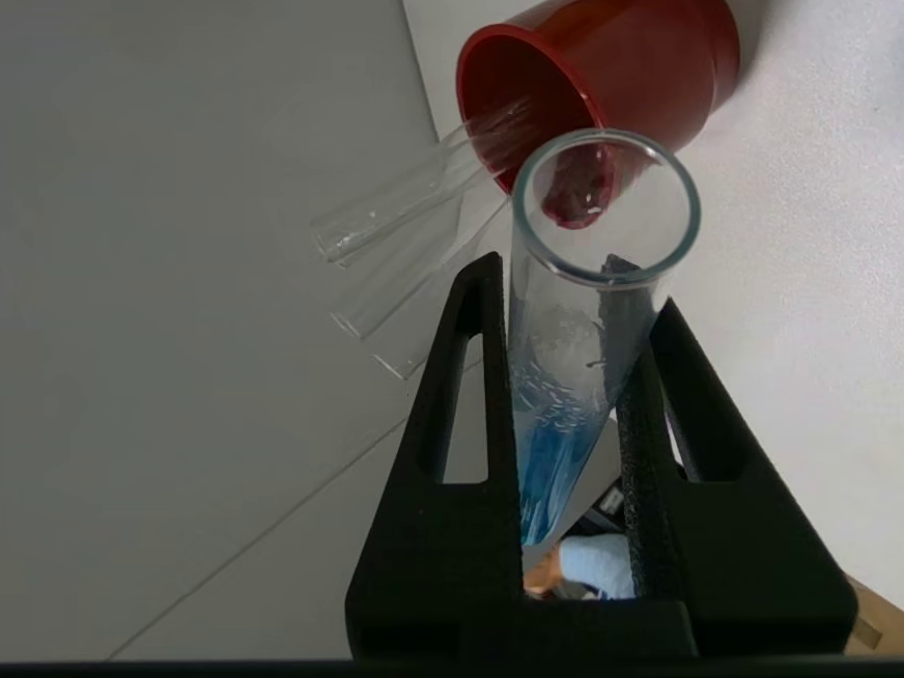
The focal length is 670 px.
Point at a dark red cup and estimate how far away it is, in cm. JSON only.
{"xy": [616, 57], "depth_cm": 22.5}
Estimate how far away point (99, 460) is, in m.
0.42
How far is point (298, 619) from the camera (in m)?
0.62
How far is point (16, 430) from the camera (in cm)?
38.0
